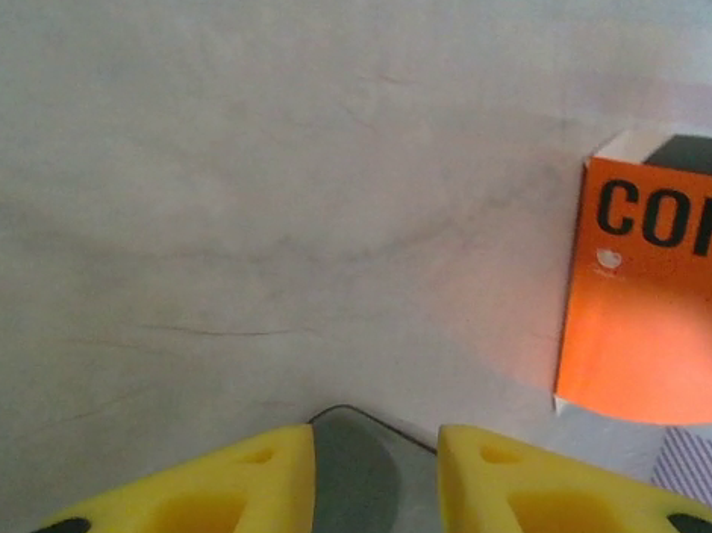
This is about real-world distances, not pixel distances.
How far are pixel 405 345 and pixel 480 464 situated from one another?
3.16 inches

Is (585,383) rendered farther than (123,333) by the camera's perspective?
Yes

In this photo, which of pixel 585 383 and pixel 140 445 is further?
pixel 585 383

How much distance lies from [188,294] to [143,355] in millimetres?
11

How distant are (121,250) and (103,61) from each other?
0.03 meters

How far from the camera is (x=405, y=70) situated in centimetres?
12.5

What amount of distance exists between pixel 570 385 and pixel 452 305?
12.4cm

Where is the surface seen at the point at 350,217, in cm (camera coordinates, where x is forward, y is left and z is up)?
(12.4, 0.1, 1.0)

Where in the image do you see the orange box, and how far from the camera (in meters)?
(683, 320), 0.221 meters

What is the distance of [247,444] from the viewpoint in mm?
83

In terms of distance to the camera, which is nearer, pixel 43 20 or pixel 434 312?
pixel 43 20

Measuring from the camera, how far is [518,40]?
160mm

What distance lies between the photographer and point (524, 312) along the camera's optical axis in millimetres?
220

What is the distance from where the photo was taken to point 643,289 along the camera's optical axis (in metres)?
0.23

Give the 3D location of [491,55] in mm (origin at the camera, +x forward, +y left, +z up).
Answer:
(151, -35, 55)

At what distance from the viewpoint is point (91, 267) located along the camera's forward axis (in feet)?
0.27

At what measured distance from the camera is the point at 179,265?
0.09 metres

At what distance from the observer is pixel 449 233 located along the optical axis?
159 millimetres
